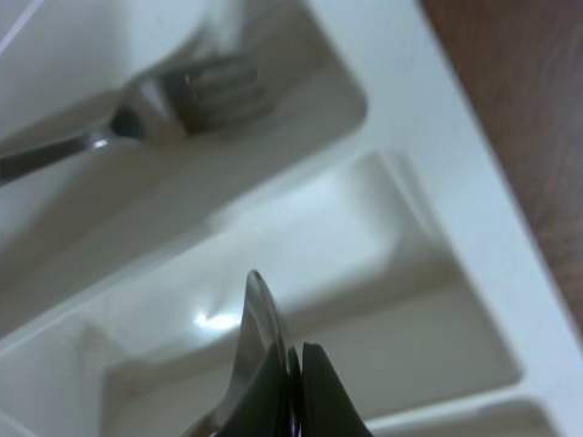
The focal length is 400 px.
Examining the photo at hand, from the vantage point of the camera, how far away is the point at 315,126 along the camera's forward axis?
14.2 centimetres

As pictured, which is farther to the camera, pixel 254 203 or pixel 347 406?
pixel 254 203

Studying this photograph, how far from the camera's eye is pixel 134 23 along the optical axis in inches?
5.48

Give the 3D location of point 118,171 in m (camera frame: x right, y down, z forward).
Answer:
(-0.075, -0.020, 0.171)

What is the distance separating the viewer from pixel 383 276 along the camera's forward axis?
170 mm

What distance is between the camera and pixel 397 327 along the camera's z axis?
0.552 ft

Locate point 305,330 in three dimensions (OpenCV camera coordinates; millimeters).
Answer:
(7, 55, 193)

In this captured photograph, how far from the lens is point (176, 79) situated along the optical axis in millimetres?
146

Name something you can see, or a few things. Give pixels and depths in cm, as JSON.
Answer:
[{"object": "fork", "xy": [128, 121], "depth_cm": 15.9}]

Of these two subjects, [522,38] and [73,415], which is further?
[73,415]

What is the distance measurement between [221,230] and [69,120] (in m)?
0.079

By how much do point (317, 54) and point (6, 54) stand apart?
0.122 meters

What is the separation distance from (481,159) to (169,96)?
0.116 meters

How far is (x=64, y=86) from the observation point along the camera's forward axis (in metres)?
0.158

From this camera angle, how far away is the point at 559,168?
13.4 centimetres

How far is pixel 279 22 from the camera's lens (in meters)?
0.128

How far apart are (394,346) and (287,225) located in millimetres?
68

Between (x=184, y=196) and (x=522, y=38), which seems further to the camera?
(x=184, y=196)
